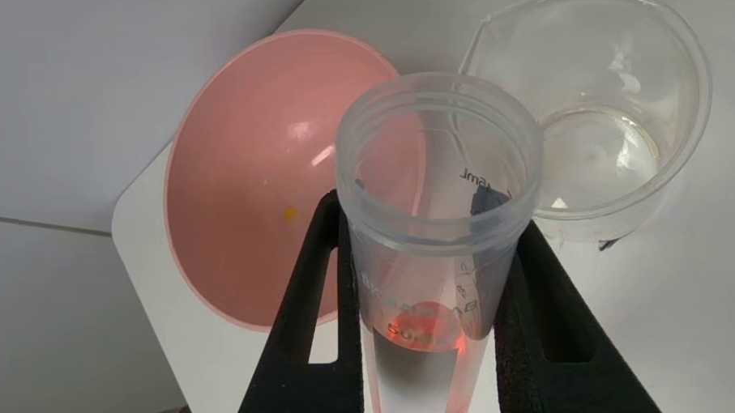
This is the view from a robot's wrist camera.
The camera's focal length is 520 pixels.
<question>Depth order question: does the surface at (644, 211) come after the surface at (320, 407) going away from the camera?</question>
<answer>Yes</answer>
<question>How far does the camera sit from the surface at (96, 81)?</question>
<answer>319 mm</answer>
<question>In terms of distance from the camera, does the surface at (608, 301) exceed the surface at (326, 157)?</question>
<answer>No</answer>
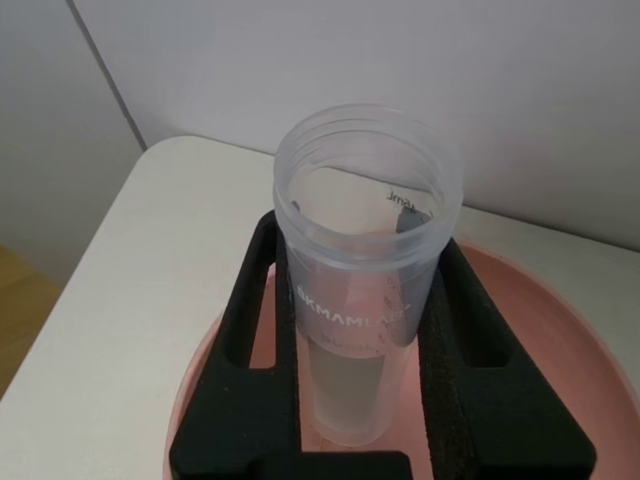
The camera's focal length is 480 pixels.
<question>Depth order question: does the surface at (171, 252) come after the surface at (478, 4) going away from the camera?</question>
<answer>Yes</answer>
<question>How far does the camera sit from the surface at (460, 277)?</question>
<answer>99 mm</answer>
